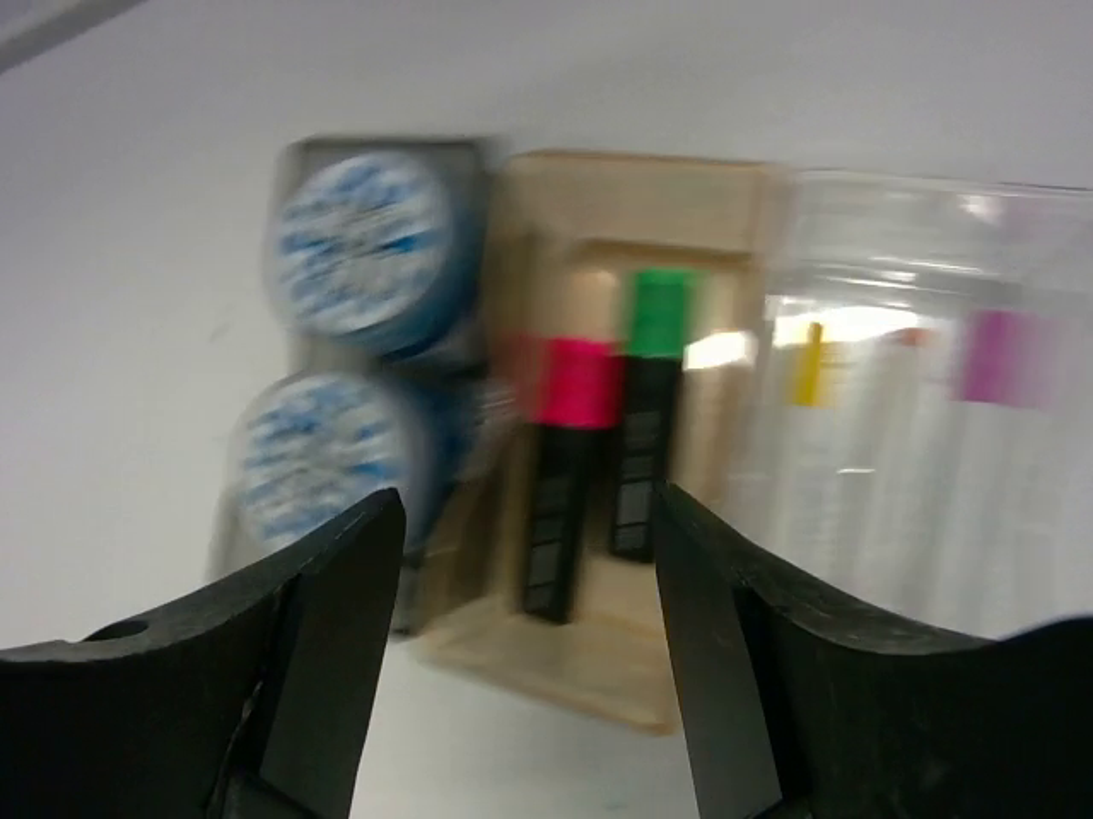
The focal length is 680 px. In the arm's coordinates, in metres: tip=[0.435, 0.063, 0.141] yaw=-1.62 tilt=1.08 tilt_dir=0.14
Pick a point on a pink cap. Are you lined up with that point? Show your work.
Pink cap: at (583, 367)
Where the gripper would land if it went straight down: (625, 512)
Error right in the image: about -0.013 m
Error up in the image: about 0.051 m
Image right, in the arm's axes = (cos(yaw), sin(yaw)) = (cos(-1.62), sin(-1.62)) = (-0.049, -0.999)
Image up, in the arm's axes = (-sin(yaw), cos(yaw)) = (0.999, -0.049)
Move = error right * image right + error up * image up = -0.013 * (-0.049, -0.999) + 0.051 * (0.999, -0.049) = (0.052, 0.010) m
Target = tip + move = (0.435, 0.063) + (0.052, 0.010) = (0.487, 0.073) m
Distance to move = sqrt(0.052^2 + 0.010^2) = 0.053 m
Lined up (within 0.02 m)? 0.053 >= 0.02, so no
